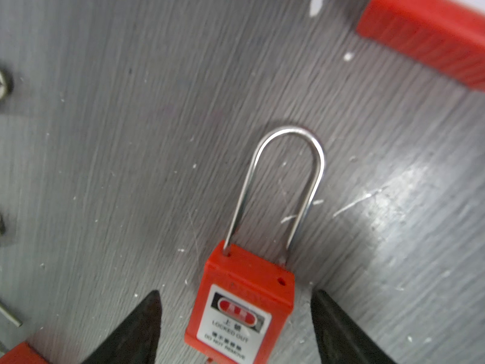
Input: Would the white label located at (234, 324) be too far away for the gripper fingertips to reach if they can move at most 2 cm in a straight line? (Y/N)
Output: N
Input: As the camera sees it, how much left or right, up or down, and forward or back does the red padlock located at (244, 302) need to travel to get to the white label located at (234, 324)? I need it in centimeters.
Output: left 0.4 cm, then down 1.1 cm, then forward 0.3 cm
